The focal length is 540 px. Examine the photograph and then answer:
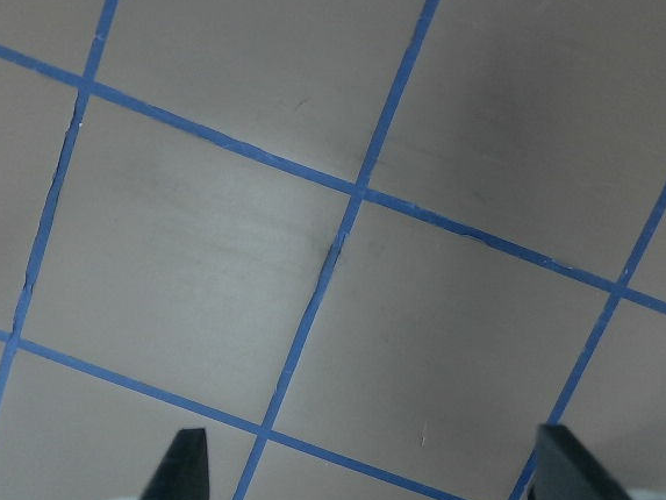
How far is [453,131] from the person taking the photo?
44.6cm

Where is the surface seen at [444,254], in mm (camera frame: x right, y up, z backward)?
(96, -3, -465)

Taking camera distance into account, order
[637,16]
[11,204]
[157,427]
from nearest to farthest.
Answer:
[637,16] < [11,204] < [157,427]

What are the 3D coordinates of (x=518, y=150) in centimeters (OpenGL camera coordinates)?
(15.5, 8.3, -44.8)

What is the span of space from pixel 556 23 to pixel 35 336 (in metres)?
0.520

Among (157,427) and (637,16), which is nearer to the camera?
(637,16)

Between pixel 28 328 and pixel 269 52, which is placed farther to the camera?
pixel 28 328

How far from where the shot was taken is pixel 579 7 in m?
0.426

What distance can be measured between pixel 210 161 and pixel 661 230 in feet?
1.271

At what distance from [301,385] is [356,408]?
2.14 inches

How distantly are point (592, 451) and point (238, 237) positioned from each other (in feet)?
1.237

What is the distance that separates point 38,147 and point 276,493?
377mm

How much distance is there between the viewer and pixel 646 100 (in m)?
0.439

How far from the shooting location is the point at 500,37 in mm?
431

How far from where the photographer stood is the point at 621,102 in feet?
1.442

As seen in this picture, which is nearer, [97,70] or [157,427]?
[97,70]

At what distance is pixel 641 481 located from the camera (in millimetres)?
503

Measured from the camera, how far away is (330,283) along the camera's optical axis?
18.54 inches

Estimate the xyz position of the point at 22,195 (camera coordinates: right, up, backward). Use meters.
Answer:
(-0.268, 0.047, -0.460)

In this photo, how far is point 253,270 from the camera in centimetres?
47.0

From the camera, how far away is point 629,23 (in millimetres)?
428

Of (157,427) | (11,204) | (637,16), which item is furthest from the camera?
(157,427)

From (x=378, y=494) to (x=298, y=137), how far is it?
337 mm
